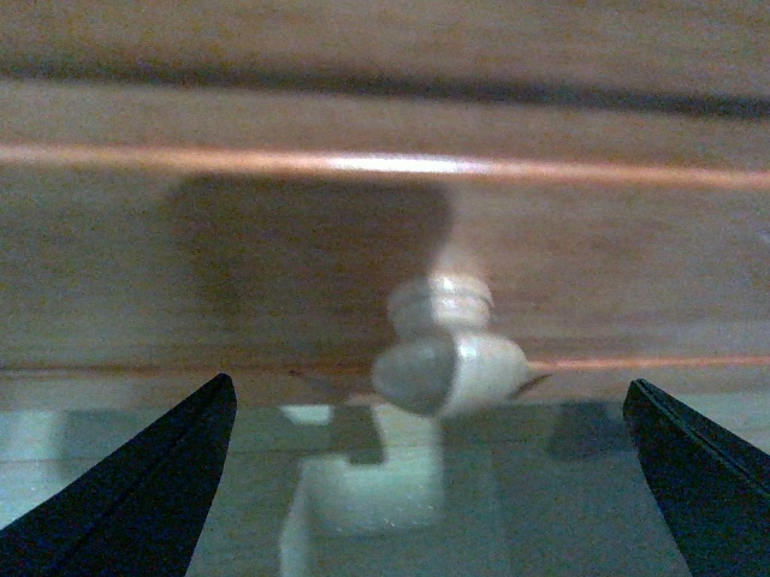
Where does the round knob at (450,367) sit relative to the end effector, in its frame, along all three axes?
I'd say 0.1cm right, 2.2cm up and 1.8cm back.
